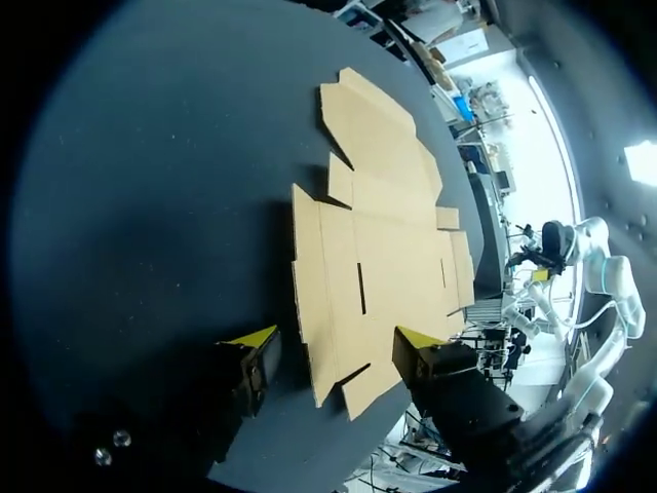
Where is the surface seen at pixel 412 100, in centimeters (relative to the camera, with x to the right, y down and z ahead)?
(17.5, -36.0, 39.2)

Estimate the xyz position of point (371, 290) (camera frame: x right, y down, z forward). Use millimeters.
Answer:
(30, 33, 191)

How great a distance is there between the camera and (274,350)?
96mm

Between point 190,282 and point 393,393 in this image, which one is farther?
point 393,393

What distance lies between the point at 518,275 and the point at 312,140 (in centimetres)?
439.7

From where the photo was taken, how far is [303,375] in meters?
0.14

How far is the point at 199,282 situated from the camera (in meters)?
0.10

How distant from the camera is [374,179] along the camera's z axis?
0.22m

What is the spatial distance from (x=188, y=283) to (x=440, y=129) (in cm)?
67.9

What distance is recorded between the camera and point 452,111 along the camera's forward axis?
1333 millimetres

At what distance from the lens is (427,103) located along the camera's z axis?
0.49 meters

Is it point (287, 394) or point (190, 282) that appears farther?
point (287, 394)

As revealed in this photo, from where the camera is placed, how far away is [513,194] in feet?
9.90

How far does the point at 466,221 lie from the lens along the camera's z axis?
482 millimetres

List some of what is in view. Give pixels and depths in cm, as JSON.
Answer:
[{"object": "blank", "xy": [381, 257], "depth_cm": 20.8}]

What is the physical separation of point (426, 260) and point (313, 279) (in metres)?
0.19

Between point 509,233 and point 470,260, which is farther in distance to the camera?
point 509,233

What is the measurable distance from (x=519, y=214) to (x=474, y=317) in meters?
2.93
